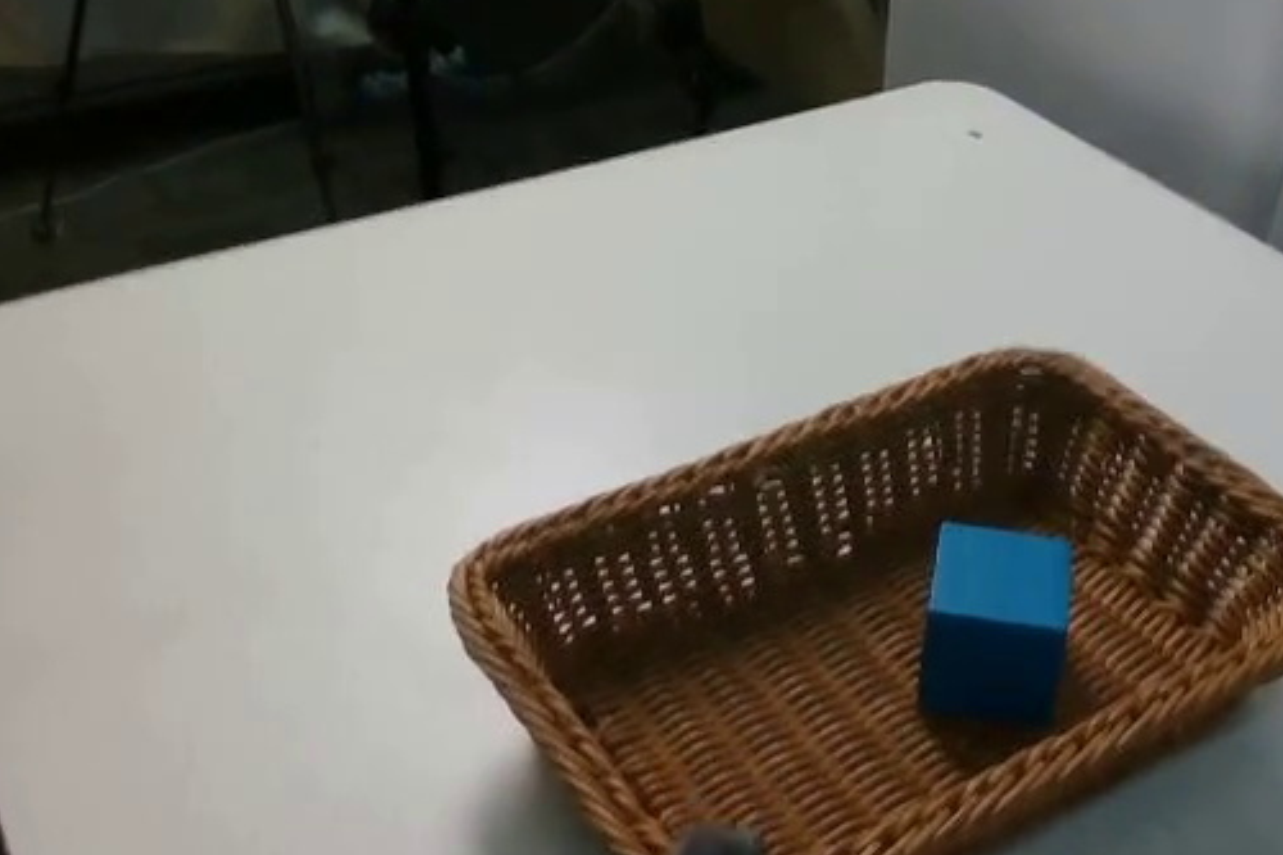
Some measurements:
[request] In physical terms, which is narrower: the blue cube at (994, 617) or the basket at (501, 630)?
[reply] the blue cube
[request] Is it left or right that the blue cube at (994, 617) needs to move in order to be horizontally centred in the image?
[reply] left
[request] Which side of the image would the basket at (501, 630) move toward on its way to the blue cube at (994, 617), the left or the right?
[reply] right
